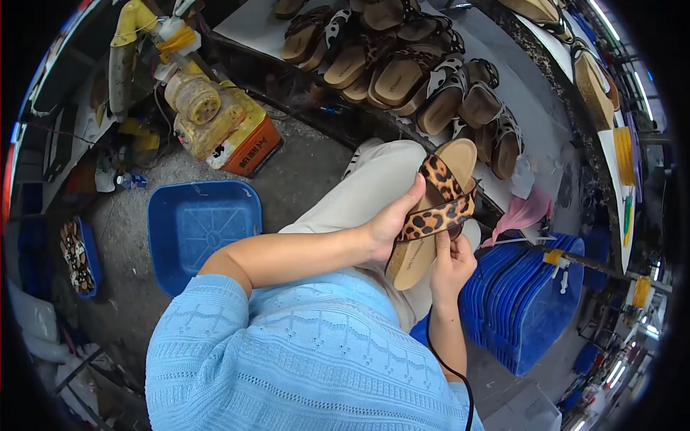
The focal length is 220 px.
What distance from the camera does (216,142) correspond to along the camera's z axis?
0.548 metres

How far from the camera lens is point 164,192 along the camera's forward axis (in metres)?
0.758

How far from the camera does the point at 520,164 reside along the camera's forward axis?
1.643 ft

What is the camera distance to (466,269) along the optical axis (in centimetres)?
28.2

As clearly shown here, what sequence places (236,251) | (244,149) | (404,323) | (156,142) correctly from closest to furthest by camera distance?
(236,251), (404,323), (244,149), (156,142)

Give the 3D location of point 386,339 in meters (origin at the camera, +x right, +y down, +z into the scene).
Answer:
(0.049, 0.135, 0.224)

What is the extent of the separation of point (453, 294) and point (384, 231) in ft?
0.508

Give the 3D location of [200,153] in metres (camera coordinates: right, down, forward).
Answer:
(-0.417, -0.199, 0.531)

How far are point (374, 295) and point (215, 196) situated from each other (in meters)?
0.820

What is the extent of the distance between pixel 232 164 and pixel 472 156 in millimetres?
659

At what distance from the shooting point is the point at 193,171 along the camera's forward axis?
89.6 centimetres

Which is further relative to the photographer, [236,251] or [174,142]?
[174,142]

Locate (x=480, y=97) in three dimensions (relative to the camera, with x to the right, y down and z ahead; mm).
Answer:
(340, -307, 406)

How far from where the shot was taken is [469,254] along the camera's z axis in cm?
28.2

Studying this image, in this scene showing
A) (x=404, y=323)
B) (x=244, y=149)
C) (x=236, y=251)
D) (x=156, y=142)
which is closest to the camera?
(x=236, y=251)

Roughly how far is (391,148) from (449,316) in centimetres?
37.3

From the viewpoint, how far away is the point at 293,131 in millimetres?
919

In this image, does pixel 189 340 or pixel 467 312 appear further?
pixel 467 312

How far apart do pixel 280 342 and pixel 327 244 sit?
154 millimetres

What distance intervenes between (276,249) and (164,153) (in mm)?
1076

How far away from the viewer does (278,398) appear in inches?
4.56

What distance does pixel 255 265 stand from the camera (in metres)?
0.282

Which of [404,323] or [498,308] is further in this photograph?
[498,308]
